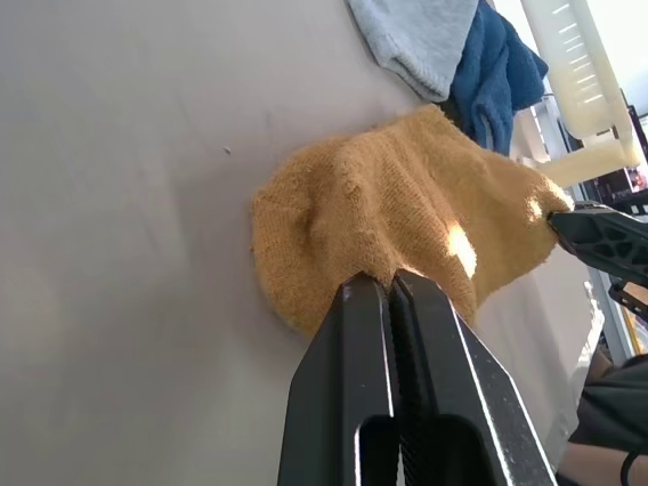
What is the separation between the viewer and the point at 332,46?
8.59 inches

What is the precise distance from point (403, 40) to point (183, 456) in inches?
9.42

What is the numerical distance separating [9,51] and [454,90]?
0.854 feet

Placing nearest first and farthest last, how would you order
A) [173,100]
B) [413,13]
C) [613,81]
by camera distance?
[173,100], [413,13], [613,81]

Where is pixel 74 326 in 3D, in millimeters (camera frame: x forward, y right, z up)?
(90, -49, -17)

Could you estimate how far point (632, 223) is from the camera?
0.213 metres

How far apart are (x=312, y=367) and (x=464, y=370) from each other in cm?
2.2

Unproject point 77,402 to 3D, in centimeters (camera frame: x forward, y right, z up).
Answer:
(8.6, -4.7, -3.0)

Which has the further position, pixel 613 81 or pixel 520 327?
pixel 613 81

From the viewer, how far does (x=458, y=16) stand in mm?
300

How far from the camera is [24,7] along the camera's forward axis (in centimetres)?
10.2

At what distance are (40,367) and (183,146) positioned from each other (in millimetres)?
66

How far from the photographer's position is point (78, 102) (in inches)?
4.16

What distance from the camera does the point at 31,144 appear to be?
94 millimetres

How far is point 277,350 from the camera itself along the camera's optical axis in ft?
0.414

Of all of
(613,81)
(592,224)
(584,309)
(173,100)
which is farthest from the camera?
(584,309)

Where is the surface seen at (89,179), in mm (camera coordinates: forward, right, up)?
(102, -52, 14)

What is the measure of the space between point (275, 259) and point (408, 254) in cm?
3.7

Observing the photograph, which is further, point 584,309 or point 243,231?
point 584,309

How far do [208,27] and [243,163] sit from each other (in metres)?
0.049

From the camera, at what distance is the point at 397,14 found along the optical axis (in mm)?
269

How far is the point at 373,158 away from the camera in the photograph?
13.4cm

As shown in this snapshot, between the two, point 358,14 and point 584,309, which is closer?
point 358,14
